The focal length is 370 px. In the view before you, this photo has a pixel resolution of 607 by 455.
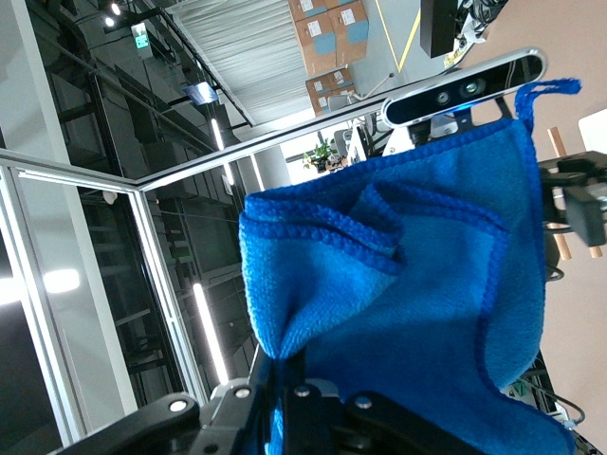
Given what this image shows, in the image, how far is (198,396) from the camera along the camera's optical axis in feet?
4.414

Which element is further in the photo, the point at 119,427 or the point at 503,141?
the point at 503,141

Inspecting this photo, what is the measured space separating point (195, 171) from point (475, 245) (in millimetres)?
1223

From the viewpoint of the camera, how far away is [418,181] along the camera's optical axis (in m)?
0.152

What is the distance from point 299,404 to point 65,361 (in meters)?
0.859

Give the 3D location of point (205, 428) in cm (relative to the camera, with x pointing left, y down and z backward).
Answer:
(2.6, 5.1, -9.3)

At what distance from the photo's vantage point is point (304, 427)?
93 millimetres

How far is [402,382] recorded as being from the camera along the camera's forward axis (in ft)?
0.503

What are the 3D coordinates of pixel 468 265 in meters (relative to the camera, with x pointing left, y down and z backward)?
(-0.069, 0.016, -0.155)

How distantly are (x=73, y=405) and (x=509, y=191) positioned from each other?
2.993 ft

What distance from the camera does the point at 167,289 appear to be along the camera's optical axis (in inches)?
52.66

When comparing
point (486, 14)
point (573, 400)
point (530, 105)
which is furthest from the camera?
point (573, 400)

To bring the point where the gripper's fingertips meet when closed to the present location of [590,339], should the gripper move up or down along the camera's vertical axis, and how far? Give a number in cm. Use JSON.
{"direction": "down", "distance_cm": 20.9}

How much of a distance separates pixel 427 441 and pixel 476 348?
0.257ft

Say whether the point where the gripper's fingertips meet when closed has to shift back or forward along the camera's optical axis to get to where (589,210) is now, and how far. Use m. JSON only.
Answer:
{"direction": "forward", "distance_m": 0.076}

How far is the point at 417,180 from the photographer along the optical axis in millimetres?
152

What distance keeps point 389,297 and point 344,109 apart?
1.130 meters

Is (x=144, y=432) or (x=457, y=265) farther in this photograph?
(x=457, y=265)

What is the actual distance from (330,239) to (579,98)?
2.671 ft

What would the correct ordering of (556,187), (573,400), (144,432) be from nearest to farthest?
1. (144,432)
2. (556,187)
3. (573,400)

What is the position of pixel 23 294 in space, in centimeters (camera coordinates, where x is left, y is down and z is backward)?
(58.3, 13.5, -74.9)

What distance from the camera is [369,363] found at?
0.153 metres

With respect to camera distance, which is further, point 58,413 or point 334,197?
point 58,413

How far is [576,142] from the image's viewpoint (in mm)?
745

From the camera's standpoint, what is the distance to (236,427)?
9.3 cm

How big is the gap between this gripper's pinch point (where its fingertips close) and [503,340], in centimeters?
10.0

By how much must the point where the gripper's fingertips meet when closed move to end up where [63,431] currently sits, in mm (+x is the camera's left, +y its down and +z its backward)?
(490, 359, -587)
